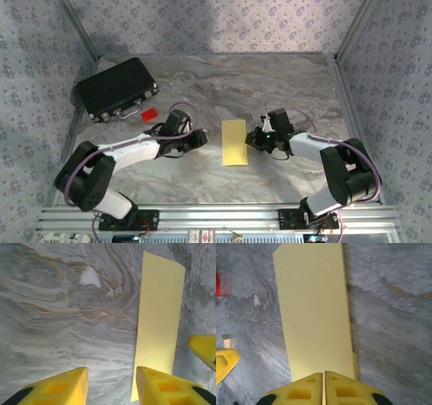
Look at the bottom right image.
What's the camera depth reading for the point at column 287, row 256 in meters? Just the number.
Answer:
0.141
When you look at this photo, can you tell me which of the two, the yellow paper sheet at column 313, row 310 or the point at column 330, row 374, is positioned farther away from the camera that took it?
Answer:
yellow paper sheet at column 313, row 310
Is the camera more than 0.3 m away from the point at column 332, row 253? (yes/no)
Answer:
no
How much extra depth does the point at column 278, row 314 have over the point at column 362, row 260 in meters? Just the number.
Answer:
0.085
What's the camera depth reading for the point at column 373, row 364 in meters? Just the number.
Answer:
0.097
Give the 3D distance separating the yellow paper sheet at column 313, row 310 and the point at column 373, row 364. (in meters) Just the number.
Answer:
0.068
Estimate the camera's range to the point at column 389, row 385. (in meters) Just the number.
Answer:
0.092
